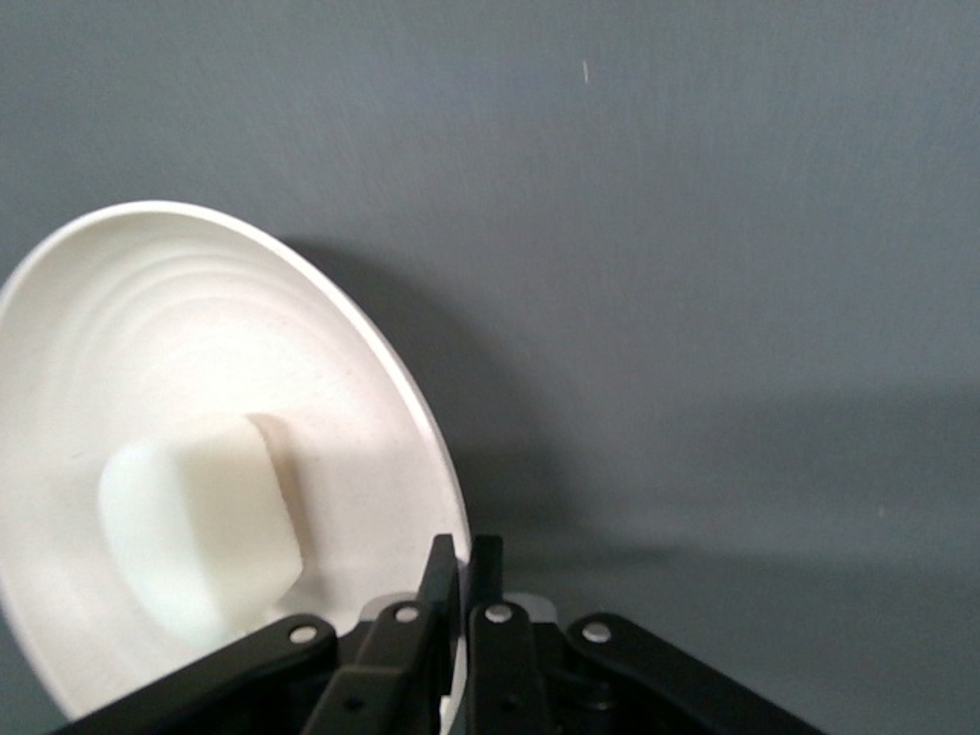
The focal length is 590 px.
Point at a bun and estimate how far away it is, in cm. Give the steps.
Position in the image: (201, 522)
Edge pixels: (117, 563), (287, 507)
Size in pixels = sqrt((287 - 117)^2 + (563 - 507)^2) = 179 px
Physical size: about 5.0 cm
Depth = focal length * physical size / size in pixels = 590 * 5.0 / 179 = 16.5 cm
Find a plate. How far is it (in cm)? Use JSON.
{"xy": [216, 339], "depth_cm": 17.4}
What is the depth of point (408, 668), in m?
0.102
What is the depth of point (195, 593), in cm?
16.3
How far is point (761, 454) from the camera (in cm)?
18.0
